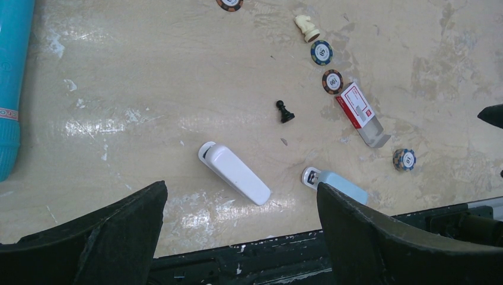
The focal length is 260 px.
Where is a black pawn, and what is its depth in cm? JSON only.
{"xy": [287, 116], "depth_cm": 36.4}
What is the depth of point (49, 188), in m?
0.28
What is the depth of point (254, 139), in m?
0.36
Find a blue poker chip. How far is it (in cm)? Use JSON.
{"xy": [322, 53], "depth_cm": 40.0}
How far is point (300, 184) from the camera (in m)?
0.39
